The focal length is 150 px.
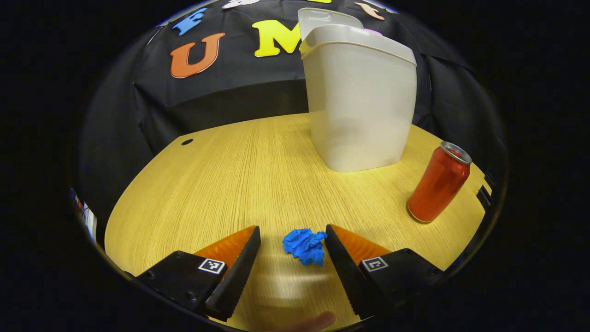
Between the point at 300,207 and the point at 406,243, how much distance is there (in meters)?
0.146

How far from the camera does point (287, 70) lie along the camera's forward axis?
478 millimetres

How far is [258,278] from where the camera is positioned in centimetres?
10.2

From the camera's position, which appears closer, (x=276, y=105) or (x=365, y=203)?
(x=365, y=203)

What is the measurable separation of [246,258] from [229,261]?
0.061ft

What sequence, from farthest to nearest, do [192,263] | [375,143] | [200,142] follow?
1. [200,142]
2. [375,143]
3. [192,263]

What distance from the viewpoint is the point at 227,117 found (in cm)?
56.0

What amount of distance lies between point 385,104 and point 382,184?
13.6 cm

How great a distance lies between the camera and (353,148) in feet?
0.675

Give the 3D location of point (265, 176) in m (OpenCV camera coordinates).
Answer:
(-0.048, 0.012, 0.234)

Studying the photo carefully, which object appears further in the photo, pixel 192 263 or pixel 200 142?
pixel 200 142

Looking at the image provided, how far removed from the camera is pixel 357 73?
131 millimetres

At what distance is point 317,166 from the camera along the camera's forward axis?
25.0 centimetres

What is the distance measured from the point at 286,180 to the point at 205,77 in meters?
0.649

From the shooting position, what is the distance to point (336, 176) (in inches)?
8.85

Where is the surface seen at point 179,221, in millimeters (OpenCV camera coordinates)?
(-168, 83, 153)

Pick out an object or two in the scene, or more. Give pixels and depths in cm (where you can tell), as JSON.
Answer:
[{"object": "bin", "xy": [361, 101], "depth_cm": 15.8}, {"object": "pop can", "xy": [438, 183]}]

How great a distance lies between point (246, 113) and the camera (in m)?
0.566
